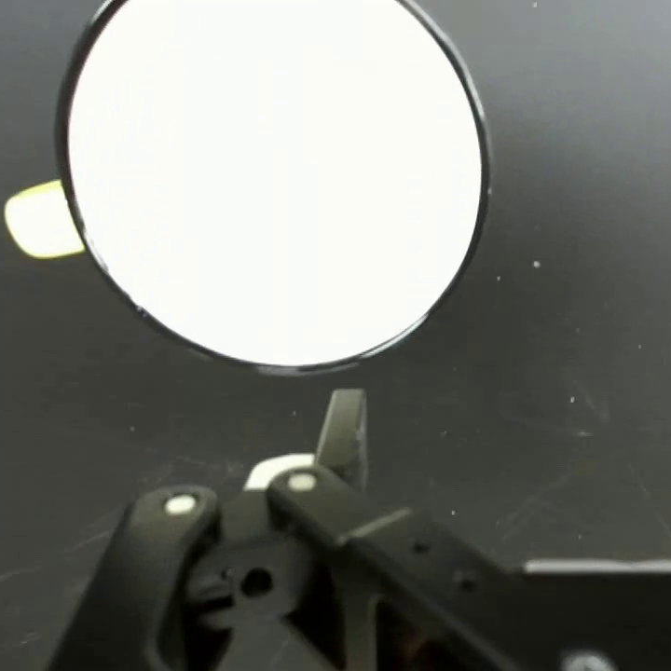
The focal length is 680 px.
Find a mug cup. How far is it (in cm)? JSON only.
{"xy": [278, 186], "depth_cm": 15.3}
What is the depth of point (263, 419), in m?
0.28
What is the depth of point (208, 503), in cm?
10.6
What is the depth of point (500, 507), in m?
0.30
